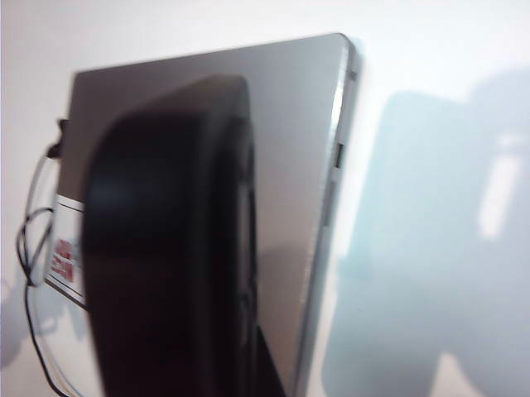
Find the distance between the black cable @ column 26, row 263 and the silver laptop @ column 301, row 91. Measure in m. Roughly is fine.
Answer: About 0.47 m apart.
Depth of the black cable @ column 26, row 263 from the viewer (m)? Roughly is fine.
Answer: It's roughly 0.51 m from the lens.
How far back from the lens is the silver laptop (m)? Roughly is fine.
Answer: I'd estimate 0.22 m.
